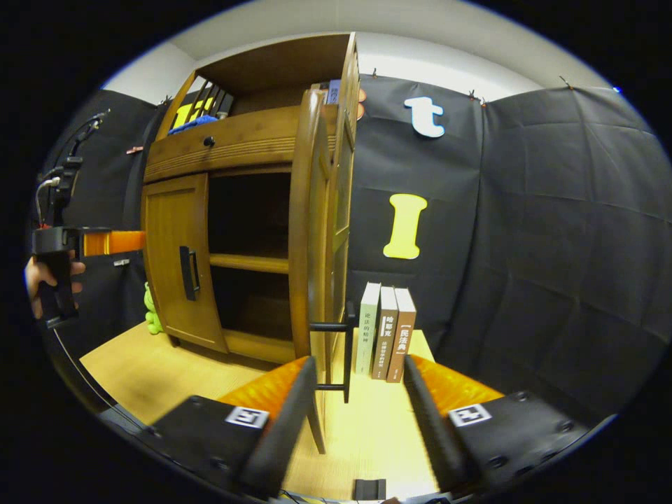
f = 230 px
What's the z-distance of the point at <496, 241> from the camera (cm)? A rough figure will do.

Around 84 centimeters

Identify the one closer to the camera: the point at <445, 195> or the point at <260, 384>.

The point at <260, 384>

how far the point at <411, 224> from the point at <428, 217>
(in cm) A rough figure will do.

Around 10 centimeters

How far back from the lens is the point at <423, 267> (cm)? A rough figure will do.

Around 104 centimeters

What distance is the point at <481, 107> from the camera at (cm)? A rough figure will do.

Around 84 centimeters

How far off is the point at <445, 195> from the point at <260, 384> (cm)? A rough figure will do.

Around 111 centimeters

